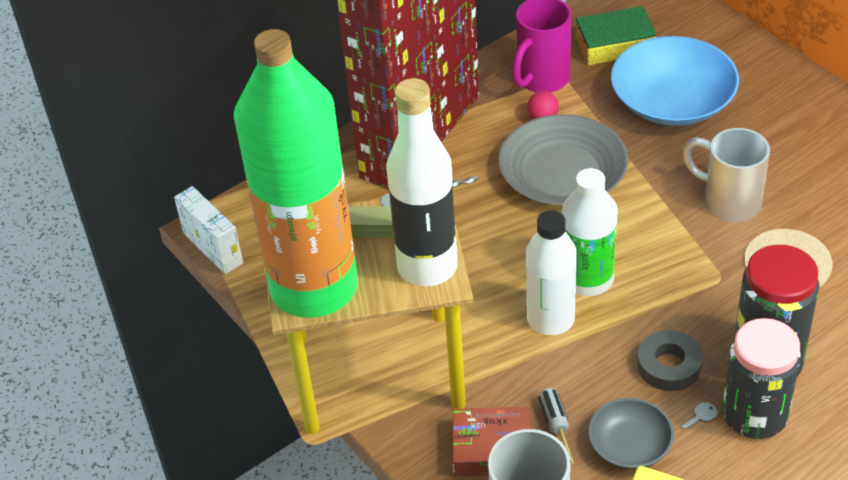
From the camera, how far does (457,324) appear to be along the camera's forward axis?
4.981 feet

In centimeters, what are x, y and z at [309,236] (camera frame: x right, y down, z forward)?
(-10.5, -0.3, 139.0)

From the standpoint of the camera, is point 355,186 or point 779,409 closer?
point 779,409

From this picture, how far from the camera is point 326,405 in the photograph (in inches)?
64.35

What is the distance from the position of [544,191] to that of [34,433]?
1348mm

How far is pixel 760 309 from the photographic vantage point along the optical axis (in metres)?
1.530

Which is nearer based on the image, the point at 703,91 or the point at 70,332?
the point at 703,91

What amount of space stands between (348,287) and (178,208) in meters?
0.386

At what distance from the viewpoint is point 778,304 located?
151.9cm

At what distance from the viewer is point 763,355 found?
1.492 meters

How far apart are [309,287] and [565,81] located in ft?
2.093

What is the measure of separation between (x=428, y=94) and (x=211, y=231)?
0.475 m

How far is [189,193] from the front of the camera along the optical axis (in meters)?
1.773

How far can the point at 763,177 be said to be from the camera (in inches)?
68.65

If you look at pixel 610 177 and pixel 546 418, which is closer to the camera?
pixel 546 418

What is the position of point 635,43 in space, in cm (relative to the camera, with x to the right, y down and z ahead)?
(27.4, -25.4, 196.8)

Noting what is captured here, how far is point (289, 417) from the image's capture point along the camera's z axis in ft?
8.802
